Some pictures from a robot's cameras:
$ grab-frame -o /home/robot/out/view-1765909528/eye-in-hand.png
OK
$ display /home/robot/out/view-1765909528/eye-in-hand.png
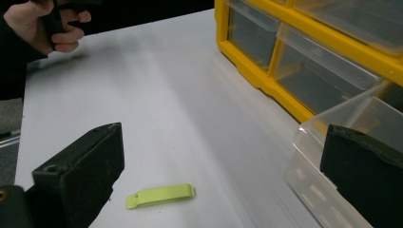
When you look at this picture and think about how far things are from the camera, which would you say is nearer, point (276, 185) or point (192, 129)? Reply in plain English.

Point (276, 185), it seems.

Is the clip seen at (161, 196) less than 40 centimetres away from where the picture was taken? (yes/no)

yes

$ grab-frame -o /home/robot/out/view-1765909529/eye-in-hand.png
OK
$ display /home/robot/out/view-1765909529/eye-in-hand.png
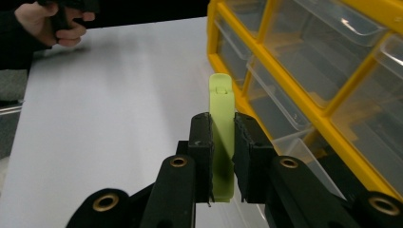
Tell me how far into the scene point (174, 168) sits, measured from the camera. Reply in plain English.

6.6 centimetres.

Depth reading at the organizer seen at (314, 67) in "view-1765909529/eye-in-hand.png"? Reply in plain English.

Depth: 18.7 centimetres.

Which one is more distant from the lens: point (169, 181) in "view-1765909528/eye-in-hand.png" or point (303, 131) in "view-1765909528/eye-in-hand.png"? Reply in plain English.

point (169, 181) in "view-1765909528/eye-in-hand.png"

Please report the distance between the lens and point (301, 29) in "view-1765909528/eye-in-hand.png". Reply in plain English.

About 21.5 centimetres.

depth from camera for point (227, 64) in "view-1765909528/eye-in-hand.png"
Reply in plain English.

It's roughly 36.3 centimetres from the lens.

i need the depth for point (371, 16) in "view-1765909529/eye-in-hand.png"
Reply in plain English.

The depth is 12.8 centimetres.

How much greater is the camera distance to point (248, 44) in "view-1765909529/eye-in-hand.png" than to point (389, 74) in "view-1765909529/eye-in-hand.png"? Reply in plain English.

It's 13.8 centimetres farther away.

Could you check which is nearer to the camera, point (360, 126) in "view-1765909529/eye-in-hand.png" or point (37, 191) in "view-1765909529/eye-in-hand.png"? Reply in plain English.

That would be point (360, 126) in "view-1765909529/eye-in-hand.png".

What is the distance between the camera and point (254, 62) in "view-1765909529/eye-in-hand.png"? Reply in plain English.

I'd say 26.3 centimetres.

